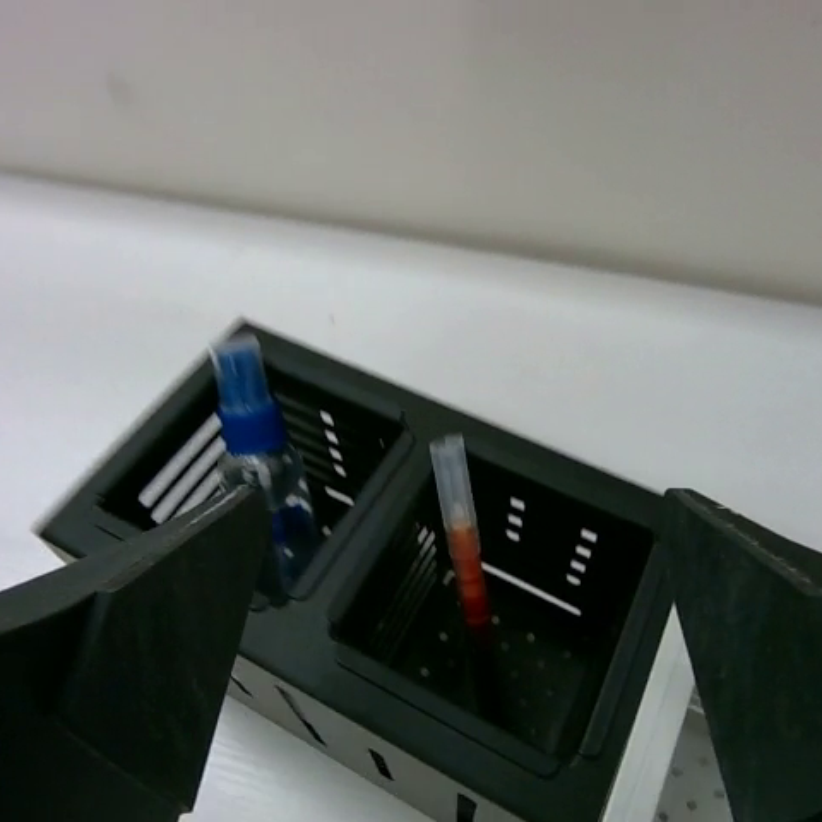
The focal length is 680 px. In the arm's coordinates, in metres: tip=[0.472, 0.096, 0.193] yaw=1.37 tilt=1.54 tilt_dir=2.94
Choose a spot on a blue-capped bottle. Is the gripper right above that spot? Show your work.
Blue-capped bottle: at (264, 461)
Spot straight below the gripper: (452, 726)
Error right in the image ≈ -0.070 m
Error up in the image ≈ 0.064 m
Image right, in the arm's axes = (cos(yaw), sin(yaw)) = (cos(1.37), sin(1.37)) = (0.199, 0.980)
Image up, in the arm's axes = (-sin(yaw), cos(yaw)) = (-0.980, 0.199)
Move = error right × image right + error up × image up = -0.070 × (0.199, 0.980) + 0.064 × (-0.980, 0.199) = (-0.077, -0.056) m
Goal = tip + move = (0.472, 0.096) + (-0.077, -0.056) = (0.395, 0.040) m
Distance to move = √((-0.077)² + (-0.056)²) = 0.095 m
Lined up (within 0.02 m)? 0.095 ≥ 0.02, so no
